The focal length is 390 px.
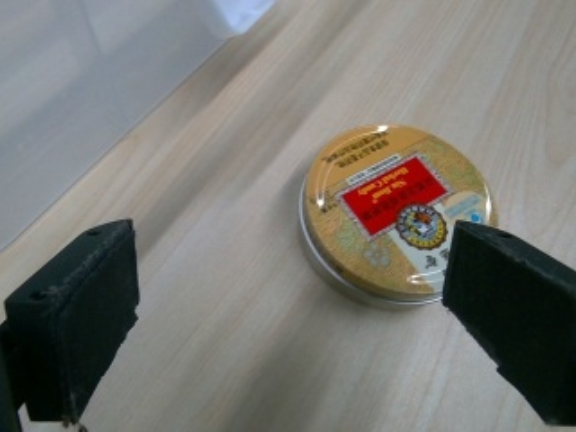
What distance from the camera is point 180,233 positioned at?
154mm

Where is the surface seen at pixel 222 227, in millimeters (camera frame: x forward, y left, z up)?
(157, 27, -5)

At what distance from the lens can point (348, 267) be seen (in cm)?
13.1

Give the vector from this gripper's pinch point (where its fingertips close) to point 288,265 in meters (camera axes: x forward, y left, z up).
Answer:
(0.040, 0.001, -0.012)

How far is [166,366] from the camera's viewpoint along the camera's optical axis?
0.132 m

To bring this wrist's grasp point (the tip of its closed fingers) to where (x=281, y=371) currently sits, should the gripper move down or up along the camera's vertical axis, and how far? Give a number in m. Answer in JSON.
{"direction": "down", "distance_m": 0.047}

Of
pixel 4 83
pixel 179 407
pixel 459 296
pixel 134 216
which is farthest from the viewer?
pixel 4 83

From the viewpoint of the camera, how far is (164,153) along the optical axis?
0.170 metres

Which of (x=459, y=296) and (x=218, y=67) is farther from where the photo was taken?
(x=218, y=67)

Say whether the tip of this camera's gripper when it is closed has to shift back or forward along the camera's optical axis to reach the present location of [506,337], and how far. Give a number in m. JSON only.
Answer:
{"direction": "back", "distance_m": 0.035}

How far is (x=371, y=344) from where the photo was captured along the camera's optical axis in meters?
0.144

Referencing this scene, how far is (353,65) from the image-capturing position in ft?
0.679

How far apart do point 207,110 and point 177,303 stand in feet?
0.303

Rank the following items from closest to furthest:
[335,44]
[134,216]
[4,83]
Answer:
[134,216] < [4,83] < [335,44]

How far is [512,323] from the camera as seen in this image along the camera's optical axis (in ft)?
0.256

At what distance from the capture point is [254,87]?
0.633 feet

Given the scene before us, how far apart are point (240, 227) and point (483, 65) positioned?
16.1 centimetres

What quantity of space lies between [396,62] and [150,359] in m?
0.186

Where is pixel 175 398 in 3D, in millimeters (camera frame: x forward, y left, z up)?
(128, 38, -61)

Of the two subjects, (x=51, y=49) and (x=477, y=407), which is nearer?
(x=477, y=407)

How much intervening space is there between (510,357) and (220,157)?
13.0cm

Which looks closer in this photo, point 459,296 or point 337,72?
point 459,296

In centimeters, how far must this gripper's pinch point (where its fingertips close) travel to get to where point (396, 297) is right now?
4.4

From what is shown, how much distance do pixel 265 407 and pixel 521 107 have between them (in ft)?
0.619

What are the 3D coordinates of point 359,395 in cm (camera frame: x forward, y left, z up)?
(13.6, -2.4, -6.2)

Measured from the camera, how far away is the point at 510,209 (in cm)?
17.7

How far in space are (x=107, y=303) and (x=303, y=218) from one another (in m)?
0.084
